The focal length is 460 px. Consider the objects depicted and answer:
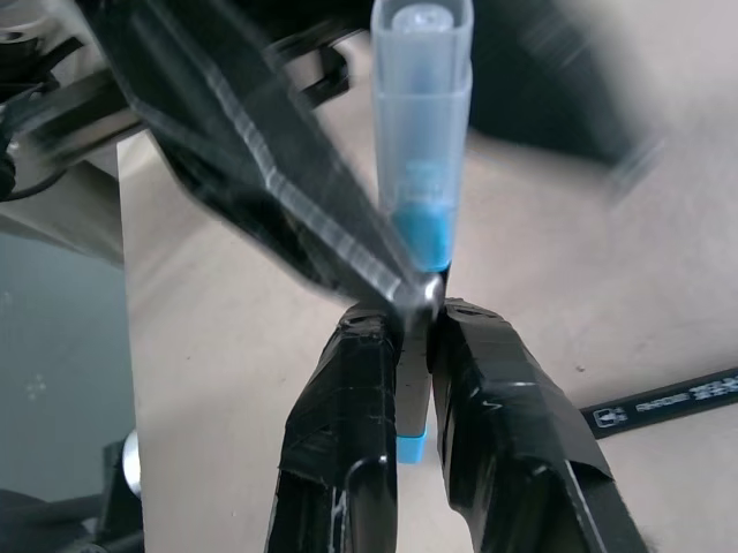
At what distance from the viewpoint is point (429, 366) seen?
3.49 inches

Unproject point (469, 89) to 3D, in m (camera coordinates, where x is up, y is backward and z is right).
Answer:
(0.028, -0.068, 0.016)

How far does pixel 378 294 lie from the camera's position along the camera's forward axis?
75 mm

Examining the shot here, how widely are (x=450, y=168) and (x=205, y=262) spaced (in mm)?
198

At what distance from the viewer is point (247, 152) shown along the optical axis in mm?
63

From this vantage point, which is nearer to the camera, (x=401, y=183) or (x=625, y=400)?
(x=401, y=183)

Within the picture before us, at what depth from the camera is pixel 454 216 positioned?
0.080 m

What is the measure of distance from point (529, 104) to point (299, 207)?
0.124ft

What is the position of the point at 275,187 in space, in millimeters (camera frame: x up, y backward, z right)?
(12, -62, -12)

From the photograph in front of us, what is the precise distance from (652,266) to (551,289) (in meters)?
0.034

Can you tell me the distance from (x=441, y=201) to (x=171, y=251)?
0.222 meters

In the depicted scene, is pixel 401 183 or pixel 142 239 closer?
pixel 401 183

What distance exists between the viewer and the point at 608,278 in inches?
6.36

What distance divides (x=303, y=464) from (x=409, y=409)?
0.044 meters

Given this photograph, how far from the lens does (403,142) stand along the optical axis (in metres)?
0.071

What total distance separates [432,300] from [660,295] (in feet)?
0.376

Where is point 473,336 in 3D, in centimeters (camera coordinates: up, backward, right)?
(-1.0, -7.3, 1.8)

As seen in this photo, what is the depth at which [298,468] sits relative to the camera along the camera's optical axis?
5.8 cm

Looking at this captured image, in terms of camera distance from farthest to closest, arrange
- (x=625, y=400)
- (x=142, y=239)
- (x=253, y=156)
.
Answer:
(x=142, y=239), (x=625, y=400), (x=253, y=156)

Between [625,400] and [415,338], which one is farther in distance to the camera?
[625,400]

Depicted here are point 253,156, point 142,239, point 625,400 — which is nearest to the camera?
point 253,156

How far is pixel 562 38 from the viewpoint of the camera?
6.5cm

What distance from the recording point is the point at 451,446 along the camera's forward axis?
6.8 cm
